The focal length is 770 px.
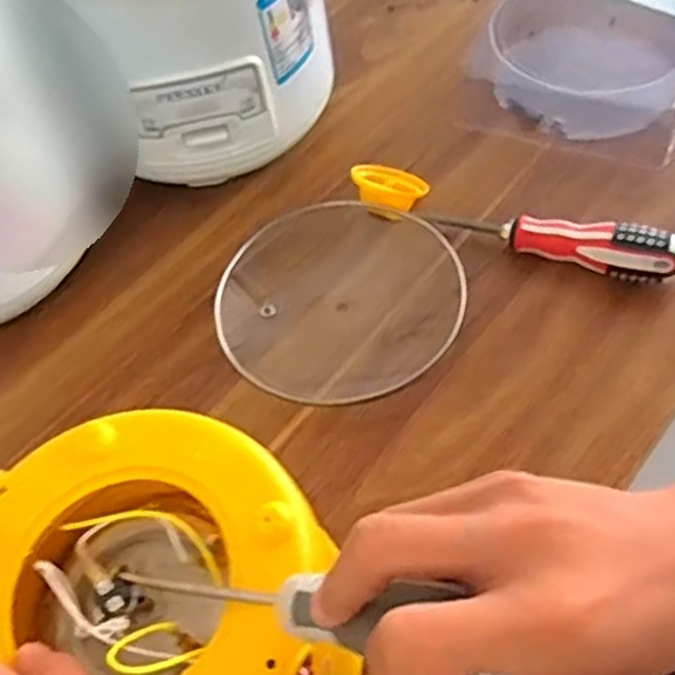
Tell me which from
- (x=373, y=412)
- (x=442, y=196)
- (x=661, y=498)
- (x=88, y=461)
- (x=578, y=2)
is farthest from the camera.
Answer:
(x=578, y=2)

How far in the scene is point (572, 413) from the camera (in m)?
0.459

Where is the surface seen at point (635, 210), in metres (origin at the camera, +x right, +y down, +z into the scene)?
(0.212, -0.090, 0.534)

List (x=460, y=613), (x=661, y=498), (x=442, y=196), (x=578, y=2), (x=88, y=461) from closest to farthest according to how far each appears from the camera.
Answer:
(x=460, y=613) → (x=661, y=498) → (x=88, y=461) → (x=442, y=196) → (x=578, y=2)

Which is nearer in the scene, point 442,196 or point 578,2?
point 442,196

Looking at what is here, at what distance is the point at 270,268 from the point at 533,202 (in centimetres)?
19.9

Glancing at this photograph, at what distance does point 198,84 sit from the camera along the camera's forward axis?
1.636 feet

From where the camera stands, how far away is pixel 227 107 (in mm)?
511

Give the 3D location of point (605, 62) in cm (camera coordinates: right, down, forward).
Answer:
(22.5, -23.0, 62.7)

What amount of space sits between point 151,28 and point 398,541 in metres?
0.377

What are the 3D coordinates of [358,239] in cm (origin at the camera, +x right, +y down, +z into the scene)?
(1.5, -6.9, 53.7)

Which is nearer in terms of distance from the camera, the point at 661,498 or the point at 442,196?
the point at 661,498

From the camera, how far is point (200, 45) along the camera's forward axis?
482mm

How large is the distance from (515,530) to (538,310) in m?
0.299

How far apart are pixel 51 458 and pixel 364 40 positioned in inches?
19.40

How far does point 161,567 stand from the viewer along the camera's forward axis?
35.3 cm

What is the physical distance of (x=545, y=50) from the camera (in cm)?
63.0

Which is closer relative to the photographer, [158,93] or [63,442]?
[63,442]

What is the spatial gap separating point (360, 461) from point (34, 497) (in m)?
0.187

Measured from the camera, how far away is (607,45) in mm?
635

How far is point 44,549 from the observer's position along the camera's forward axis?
13.09 inches

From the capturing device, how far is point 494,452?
0.455m

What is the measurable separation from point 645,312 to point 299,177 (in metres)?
0.280
